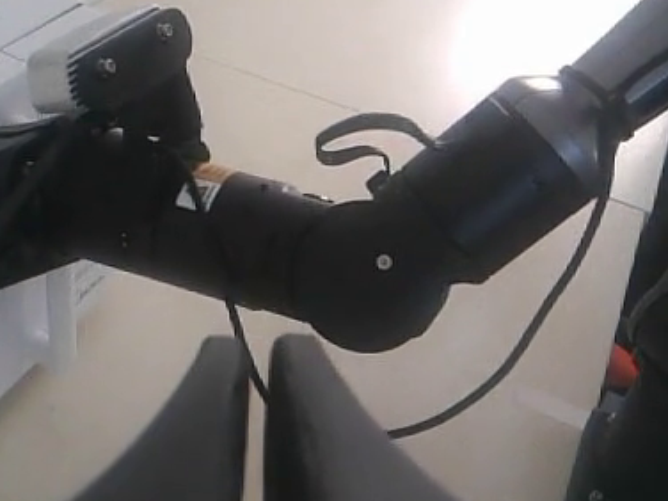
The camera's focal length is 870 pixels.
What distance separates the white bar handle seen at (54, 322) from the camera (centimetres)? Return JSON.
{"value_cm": 53}
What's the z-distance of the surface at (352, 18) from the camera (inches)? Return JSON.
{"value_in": 43}
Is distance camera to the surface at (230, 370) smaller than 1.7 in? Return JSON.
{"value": false}
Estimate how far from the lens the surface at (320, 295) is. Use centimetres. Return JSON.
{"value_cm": 38}
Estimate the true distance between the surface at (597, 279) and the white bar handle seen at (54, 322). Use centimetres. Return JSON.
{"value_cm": 47}
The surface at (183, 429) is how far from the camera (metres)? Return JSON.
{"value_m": 0.09}
